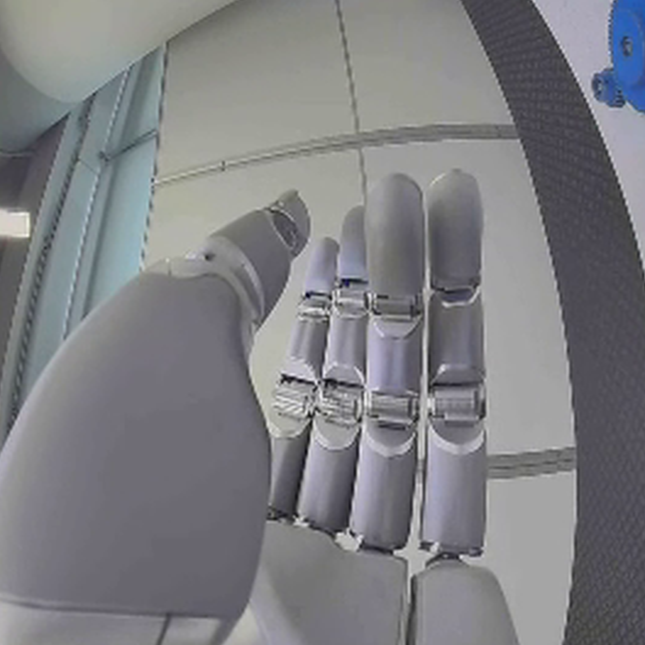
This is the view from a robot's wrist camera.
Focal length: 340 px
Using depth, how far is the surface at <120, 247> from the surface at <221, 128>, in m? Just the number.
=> 0.89
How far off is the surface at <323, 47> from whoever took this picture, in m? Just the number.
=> 1.33
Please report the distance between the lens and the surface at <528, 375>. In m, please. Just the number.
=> 1.01
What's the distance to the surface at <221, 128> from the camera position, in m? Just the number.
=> 1.38
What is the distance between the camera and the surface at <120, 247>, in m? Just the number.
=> 1.71
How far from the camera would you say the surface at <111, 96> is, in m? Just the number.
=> 1.91
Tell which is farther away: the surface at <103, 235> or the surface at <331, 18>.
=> surface at <103, 235>
